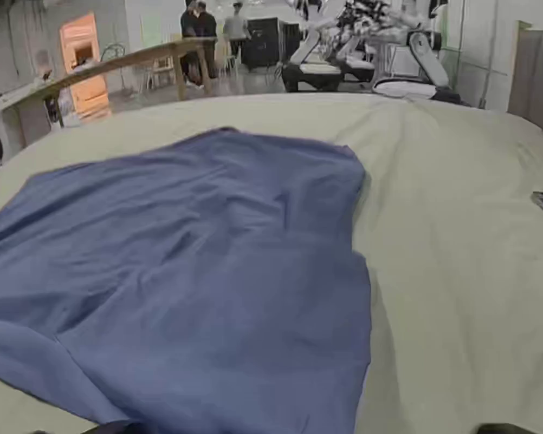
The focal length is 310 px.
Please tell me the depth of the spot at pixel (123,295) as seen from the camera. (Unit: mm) around 221 mm
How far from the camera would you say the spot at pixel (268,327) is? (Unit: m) around 0.177 m
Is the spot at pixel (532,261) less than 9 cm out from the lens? no
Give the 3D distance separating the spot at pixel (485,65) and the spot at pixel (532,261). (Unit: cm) around 340.9 cm
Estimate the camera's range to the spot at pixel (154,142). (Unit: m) around 0.623 m
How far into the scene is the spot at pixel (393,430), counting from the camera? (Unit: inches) around 4.7 in
